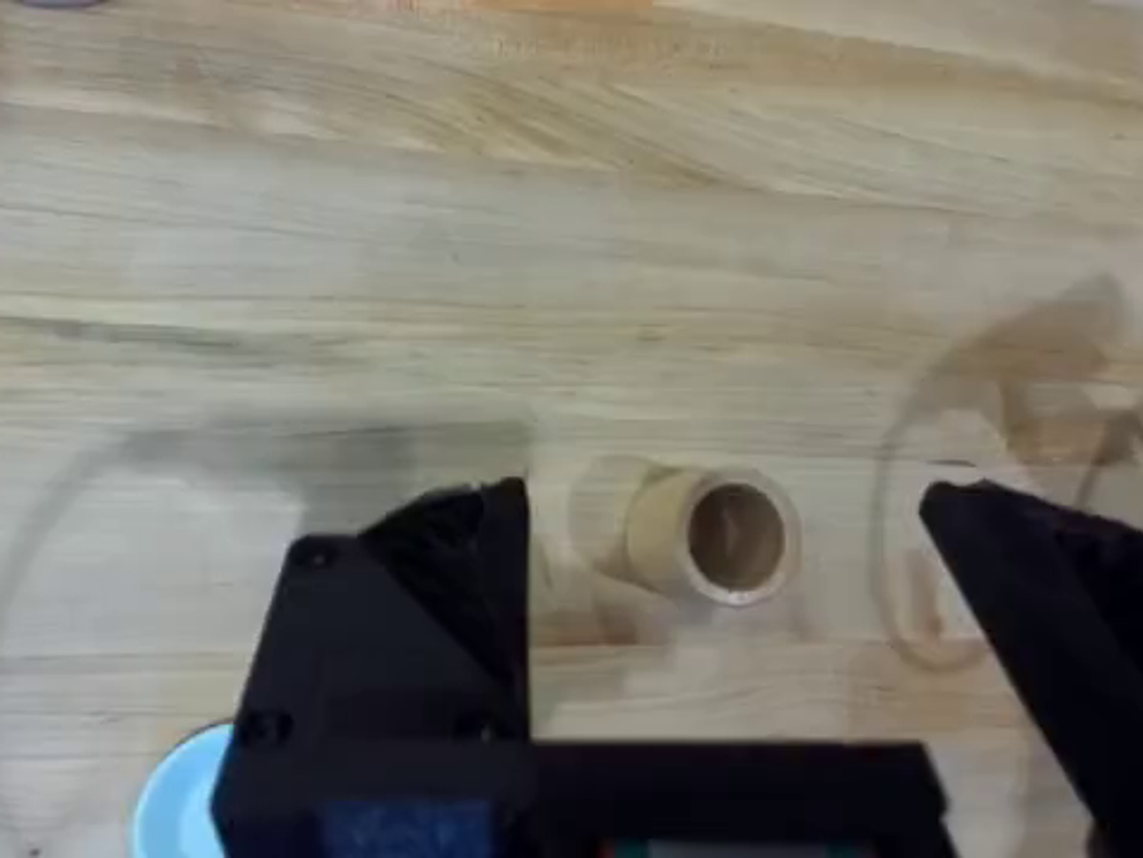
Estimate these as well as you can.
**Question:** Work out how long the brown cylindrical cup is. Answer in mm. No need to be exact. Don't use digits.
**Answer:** Seventy-eight millimetres

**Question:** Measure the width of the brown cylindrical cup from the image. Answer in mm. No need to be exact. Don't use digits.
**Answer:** Fifty-two millimetres

